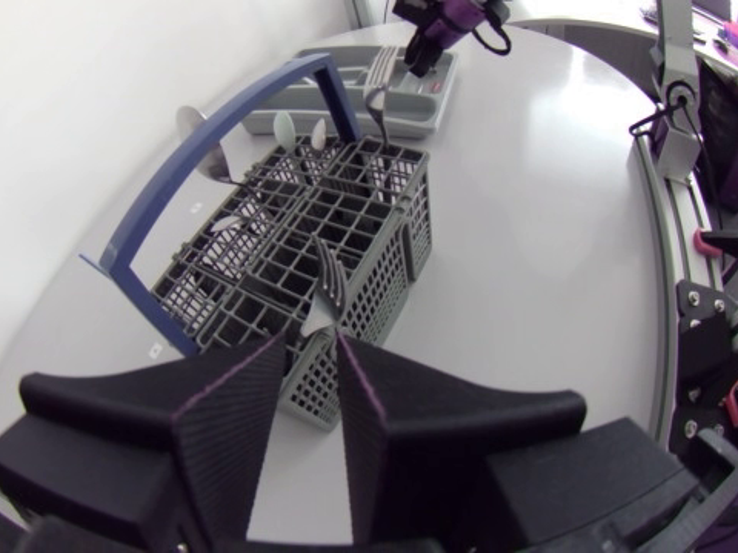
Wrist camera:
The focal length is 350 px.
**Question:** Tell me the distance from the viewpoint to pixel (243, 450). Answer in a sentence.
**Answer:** The camera is 70 millimeters from pixel (243, 450).

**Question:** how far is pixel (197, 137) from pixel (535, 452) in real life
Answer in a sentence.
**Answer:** It comes to 189 millimeters.

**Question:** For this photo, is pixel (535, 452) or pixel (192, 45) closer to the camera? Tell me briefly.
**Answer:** Pixel (535, 452).

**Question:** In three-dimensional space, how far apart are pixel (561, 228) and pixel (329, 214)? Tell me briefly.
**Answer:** Looks like 264 millimeters.

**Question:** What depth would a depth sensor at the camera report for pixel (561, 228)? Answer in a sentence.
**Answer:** I'd say 343 millimeters.

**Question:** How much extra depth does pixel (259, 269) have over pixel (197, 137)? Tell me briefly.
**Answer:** Approximately 70 millimeters.

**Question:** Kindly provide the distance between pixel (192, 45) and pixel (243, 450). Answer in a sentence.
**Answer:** It comes to 885 millimeters.

